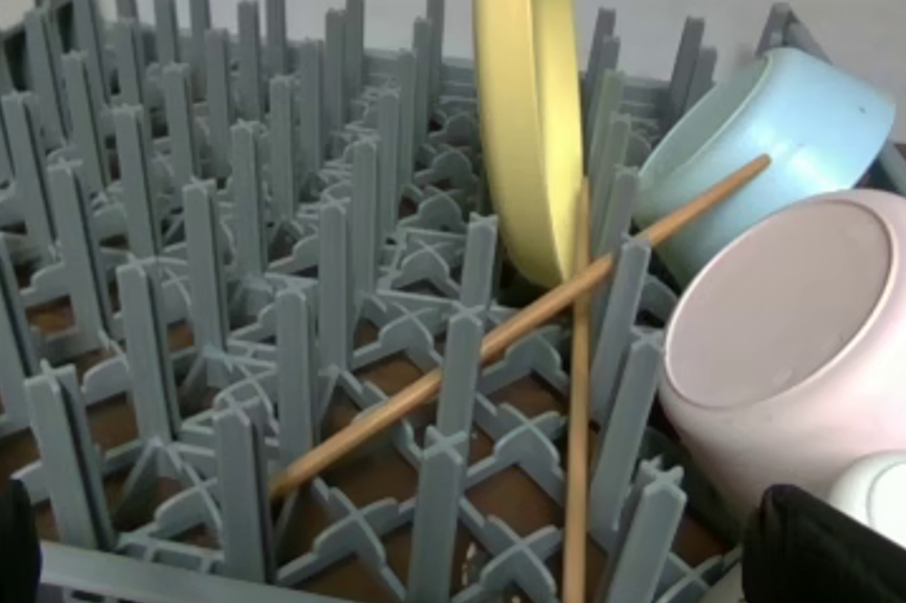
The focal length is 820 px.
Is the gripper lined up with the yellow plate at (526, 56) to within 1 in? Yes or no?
no

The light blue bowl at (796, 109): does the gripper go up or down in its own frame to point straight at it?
It's down in the gripper's frame.

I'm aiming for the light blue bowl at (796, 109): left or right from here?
Pretty sure it's right.

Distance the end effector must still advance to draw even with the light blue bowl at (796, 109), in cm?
Roughly 23.3 cm ahead of the tips.

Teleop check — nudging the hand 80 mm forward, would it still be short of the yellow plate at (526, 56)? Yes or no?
yes

